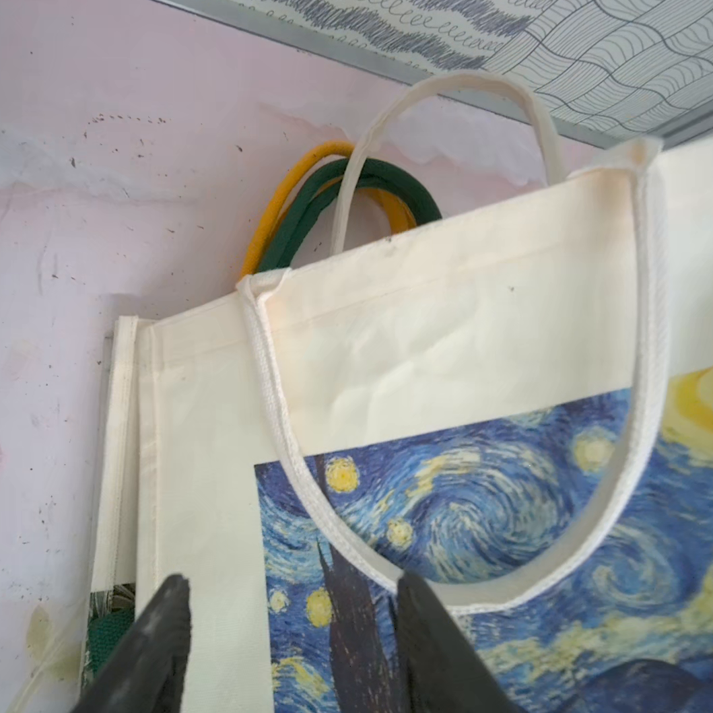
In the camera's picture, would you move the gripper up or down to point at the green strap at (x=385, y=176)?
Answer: up
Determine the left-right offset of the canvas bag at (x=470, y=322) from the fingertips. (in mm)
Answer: right by 80 millimeters
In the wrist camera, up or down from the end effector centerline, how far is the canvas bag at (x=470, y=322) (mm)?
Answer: up by 4 millimeters
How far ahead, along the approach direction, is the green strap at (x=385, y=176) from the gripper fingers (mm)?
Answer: approximately 327 millimeters
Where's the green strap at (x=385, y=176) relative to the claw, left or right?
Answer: right
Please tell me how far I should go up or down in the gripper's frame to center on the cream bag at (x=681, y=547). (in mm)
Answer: down by 57 millimeters
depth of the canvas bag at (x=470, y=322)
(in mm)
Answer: approximately 203 millimeters
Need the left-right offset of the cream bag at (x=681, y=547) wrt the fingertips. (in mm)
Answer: right by 150 millimeters
